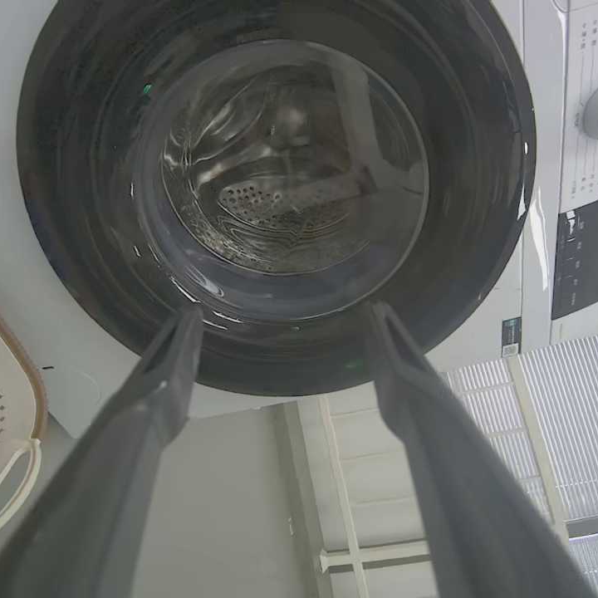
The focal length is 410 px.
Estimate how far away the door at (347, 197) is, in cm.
40.0
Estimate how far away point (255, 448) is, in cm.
154.1
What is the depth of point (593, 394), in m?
1.72
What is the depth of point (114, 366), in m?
0.56
